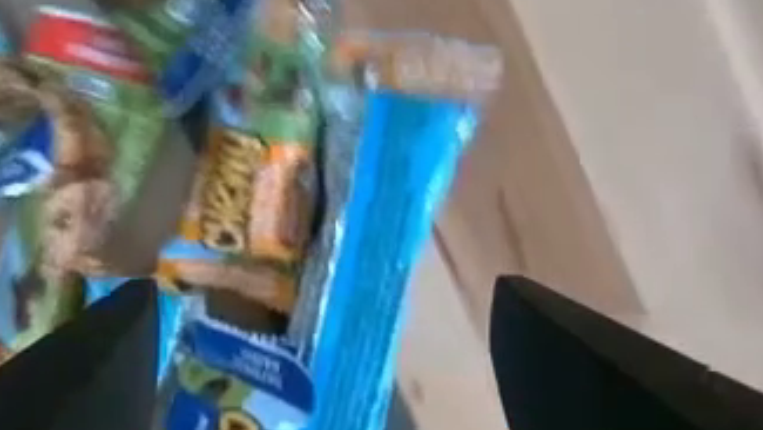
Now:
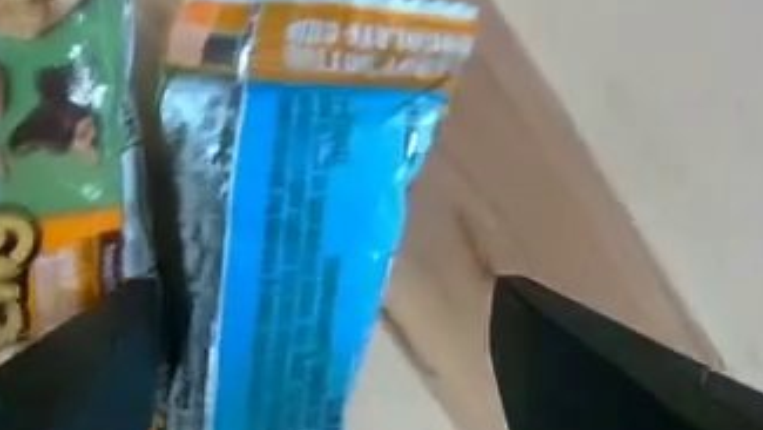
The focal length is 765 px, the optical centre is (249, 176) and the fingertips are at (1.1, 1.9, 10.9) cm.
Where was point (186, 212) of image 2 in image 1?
[331, 158]
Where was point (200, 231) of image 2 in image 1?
[338, 169]
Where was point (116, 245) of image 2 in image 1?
[303, 166]
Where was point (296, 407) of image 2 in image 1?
[381, 271]
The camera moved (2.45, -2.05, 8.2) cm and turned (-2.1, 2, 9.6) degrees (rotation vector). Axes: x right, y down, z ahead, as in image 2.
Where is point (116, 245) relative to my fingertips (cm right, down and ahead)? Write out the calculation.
Match in image 1: (303, 166)
Lens distortion: small
Without the rotation = (303, 166) rotated by (2.1, -2, -9.6) degrees = (272, 131)
Disparity in x = 272 - 116 = 156 px
Pixels from centre = 272 - 249 = 23 px
Depth = (focal length × move right - pixels from centre × move ahead) / disparity = (765 × 2.45 - 23 × 8.2) / 156 = (1874.25 - 188.6) / 156 = 1685.65 / 156 = 10.8 cm
Right of the camera = (x - centre x) × depth / focal length = (116 - 249) × 10.8 / 765 = -1.9 cm
Down from the camera = (y - centre y) × depth / focal length = (245 - 176) × 10.8 / 765 = 1.0 cm
From the fingertips = (right, down, depth) - fingertips = (-1.9, 1.0, 10.8) - (1.1, 1.9, 10.9) = (-3.0, -0.9, -0.1) cm
Between the fingers? maybe
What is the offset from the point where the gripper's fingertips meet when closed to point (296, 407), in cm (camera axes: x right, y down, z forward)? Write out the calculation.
Match in image 1: (381, 271)
Lens distortion: small
Without the rotation = (381, 271) rotated by (2.1, -2, -9.6) degrees = (365, 221)
Disparity in y = 221 - 407 = -186 px
Pixels from centre = 221 - 176 = 45 px
Depth = (focal length × move down - pixels from centre × move ahead) / disparity = (765 × (-2.05) - 45 × 8.2) / (-186) = (-1568.25 - 369) / (-186) = -1937.25 / (-186) = 10.4 cm
Right of the camera = (x - centre x) × depth / focal length = (296 - 249) × 10.4 / 765 = 0.6 cm
Down from the camera = (y - centre y) × depth / focal length = (407 - 176) × 10.4 / 765 = 3.1 cm
From the fingertips = (right, down, depth) - fingertips = (0.6, 3.1, 10.4) - (1.1, 1.9, 10.9) = (-0.5, 1.2, -0.5) cm
Between the fingers? maybe
